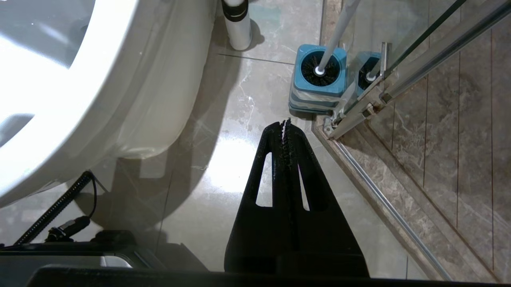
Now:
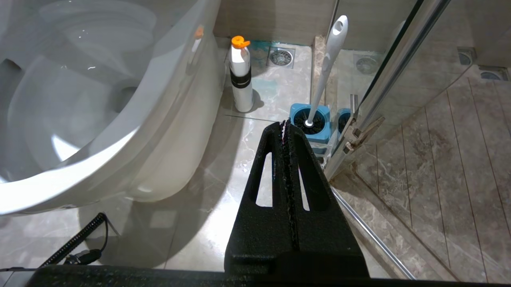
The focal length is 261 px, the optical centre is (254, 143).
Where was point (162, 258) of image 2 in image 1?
[157, 217]
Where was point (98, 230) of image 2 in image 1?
[86, 189]
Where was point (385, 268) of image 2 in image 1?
[390, 228]
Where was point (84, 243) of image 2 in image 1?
[73, 202]
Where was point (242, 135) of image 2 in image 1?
[238, 79]
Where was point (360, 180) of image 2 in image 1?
[372, 134]
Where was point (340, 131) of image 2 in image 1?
[360, 87]
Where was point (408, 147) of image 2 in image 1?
[432, 95]
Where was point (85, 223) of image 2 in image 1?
[71, 182]
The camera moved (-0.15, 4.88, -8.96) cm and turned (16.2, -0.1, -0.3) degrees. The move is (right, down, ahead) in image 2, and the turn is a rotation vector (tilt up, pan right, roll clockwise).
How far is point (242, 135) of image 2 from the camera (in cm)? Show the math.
Match in image 1: (238, 79)
Lens distortion: small
Corrected for the turn = (238, 79) rotated by (-16.2, 0.1, 0.3) degrees = (239, 154)
Disparity in y = 154 - 135 = 19 px
Pixels from centre = 154 - 143 = 11 px
Depth = (focal length · move down - pixels from centre · move ahead) / disparity = (261 · 4.88 - 11 · (-8.96)) / 19 = (1273.68 - (-98.56)) / 19 = 1372.24 / 19 = 72.2 cm
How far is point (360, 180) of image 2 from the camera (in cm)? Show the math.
Match in image 1: (372, 134)
Lens distortion: small
Corrected for the turn = (372, 134) rotated by (-16.2, 0.1, 0.3) degrees = (376, 210)
Disparity in y = 210 - 180 = 30 px
Pixels from centre = 210 - 143 = 67 px
Depth = (focal length · move down - pixels from centre · move ahead) / disparity = (261 · 4.88 - 67 · (-8.96)) / 30 = (1273.68 - (-600.32)) / 30 = 1874 / 30 = 62.5 cm
